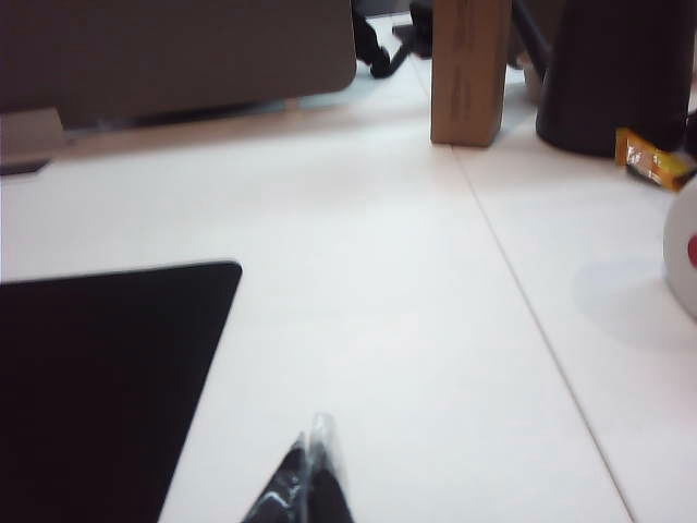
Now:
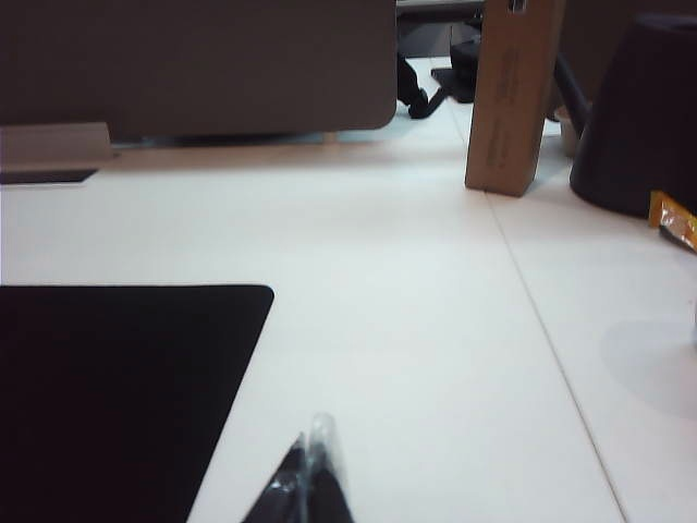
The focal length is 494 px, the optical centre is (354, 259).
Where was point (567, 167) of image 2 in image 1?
[533, 114]
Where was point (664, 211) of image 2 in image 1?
[630, 149]
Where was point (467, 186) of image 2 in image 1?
[433, 142]
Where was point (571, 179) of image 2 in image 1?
[537, 125]
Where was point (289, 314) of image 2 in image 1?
[258, 287]
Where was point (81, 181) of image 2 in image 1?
[36, 172]
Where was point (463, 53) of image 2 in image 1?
[421, 6]
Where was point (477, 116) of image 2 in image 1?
[436, 67]
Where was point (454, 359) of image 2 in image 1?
[427, 316]
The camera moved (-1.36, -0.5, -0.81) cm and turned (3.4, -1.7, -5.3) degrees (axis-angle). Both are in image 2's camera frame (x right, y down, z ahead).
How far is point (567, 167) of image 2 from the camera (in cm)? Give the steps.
Match in image 1: (533, 114)
Lens distortion: small
With the camera's turn undone = (533, 114) rotated by (-3.4, 1.7, 5.3) degrees = (558, 161)
Disparity in x = 558 - 567 = -9 px, too small to triangulate
Estimated depth ≈ 63.0 cm
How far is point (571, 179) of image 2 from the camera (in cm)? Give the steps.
Match in image 1: (537, 125)
Lens distortion: small
With the camera's turn undone = (537, 125) rotated by (-3.4, 1.7, 5.3) degrees = (562, 173)
Disparity in x = 562 - 571 = -9 px, too small to triangulate
Estimated depth ≈ 57.3 cm
